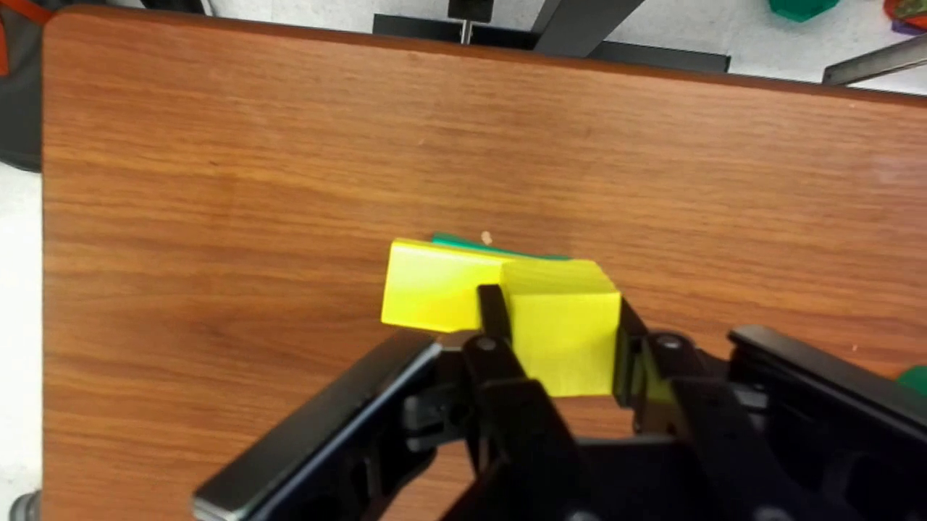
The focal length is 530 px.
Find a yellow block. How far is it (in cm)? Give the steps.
Location: (561, 294)
Edges: (512, 328), (616, 328)
Size in the image = 616 - 512 = 104 px
Physical size ≈ 2.9 cm
Depth = focal length * physical size / size in the image = 530 * 2.9 / 104 = 14.8 cm
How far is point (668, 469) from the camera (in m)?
0.090
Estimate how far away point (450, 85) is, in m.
0.223
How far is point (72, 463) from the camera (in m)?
0.240
